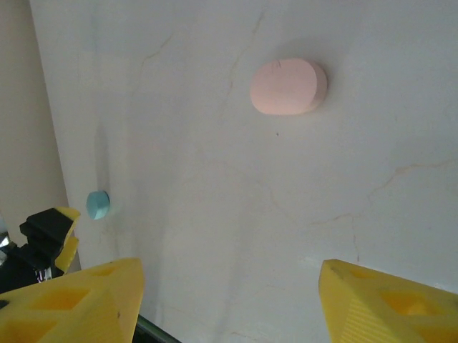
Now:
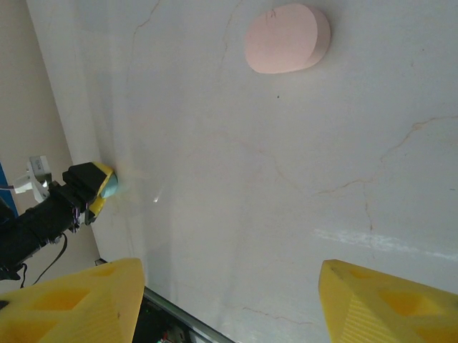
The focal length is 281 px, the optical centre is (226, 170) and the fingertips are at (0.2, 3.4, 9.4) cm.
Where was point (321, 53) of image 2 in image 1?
[318, 102]
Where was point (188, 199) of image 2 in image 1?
[183, 223]
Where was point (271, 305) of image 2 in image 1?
[259, 330]
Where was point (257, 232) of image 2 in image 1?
[250, 258]
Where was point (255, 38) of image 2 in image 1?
[261, 83]
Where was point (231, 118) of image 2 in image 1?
[231, 150]
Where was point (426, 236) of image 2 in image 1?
[408, 269]
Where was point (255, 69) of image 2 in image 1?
[259, 109]
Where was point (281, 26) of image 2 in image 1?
[285, 76]
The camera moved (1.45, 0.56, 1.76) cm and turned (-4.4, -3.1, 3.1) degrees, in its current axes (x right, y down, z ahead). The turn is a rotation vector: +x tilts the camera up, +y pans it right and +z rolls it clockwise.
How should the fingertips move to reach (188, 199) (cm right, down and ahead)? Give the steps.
Same point in image 1: (183, 223)
Lens distortion: small
Without the rotation = (183, 223) rotated by (4.4, 3.1, -3.1) degrees = (201, 202)
Shift in x = 201 − 188 = 13 px
Pixels from centre = 201 − 226 = -25 px
Depth = (focal length × move right − pixels from centre × move ahead) ÷ shift = (281 × 1.45 − (-25) × 1.76) ÷ 13 = (407.45 − (-44)) ÷ 13 = 451.45 ÷ 13 = 34.7 cm
Right of the camera = (x − centre x) × depth ÷ focal length = (188 − 226) × 34.7 ÷ 281 = -4.7 cm
Down from the camera = (y − centre y) × depth ÷ focal length = (199 − 170) × 34.7 ÷ 281 = 3.6 cm
From the fingertips = (right, down, depth) − fingertips = (-4.7, 3.6, 34.7) − (0.2, 3.4, 9.4) = (-4.9, 0.2, 25.3) cm
Would the fingertips close on that exact spot? no
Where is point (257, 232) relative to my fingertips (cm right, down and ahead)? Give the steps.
Same point in image 1: (250, 258)
Lens distortion: small
Without the rotation = (250, 258) rotated by (4.4, 3.1, -3.1) degrees = (269, 234)
Shift in x = 269 − 257 = 12 px
Pixels from centre = 269 − 226 = 43 px
Depth = (focal length × move right − pixels from centre × move ahead) ÷ shift = (281 × 1.45 − 43 × 1.76) ÷ 12 = (407.45 − 75.68) ÷ 12 = 331.77 ÷ 12 = 27.6 cm
Right of the camera = (x − centre x) × depth ÷ focal length = (257 − 226) × 27.6 ÷ 281 = 3.0 cm
Down from the camera = (y − centre y) × depth ÷ focal length = (232 − 170) × 27.6 ÷ 281 = 6.1 cm
From the fingertips = (right, down, depth) − fingertips = (3.0, 6.1, 27.6) − (0.2, 3.4, 9.4) = (2.8, 2.7, 18.2) cm
Would the fingertips close on that exact spot? no
